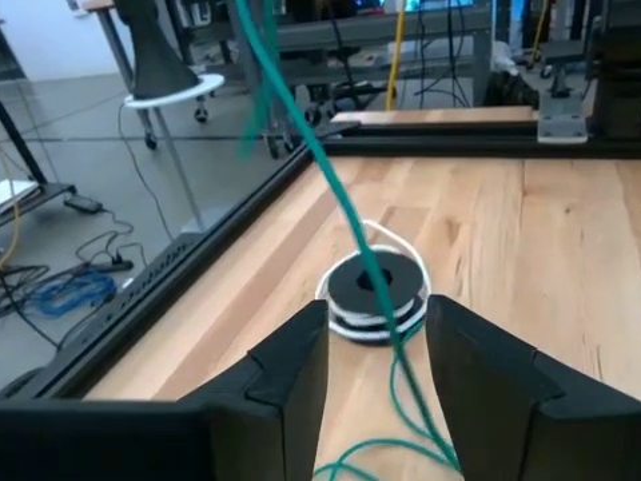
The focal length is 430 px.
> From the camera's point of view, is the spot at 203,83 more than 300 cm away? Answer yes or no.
no
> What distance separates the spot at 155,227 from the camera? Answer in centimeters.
215.8 cm
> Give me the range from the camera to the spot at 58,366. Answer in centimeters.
31.3 cm
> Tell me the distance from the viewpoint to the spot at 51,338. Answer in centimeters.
158.7 cm
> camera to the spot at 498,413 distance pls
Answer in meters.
0.067 m
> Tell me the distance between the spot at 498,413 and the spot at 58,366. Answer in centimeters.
33.2 cm
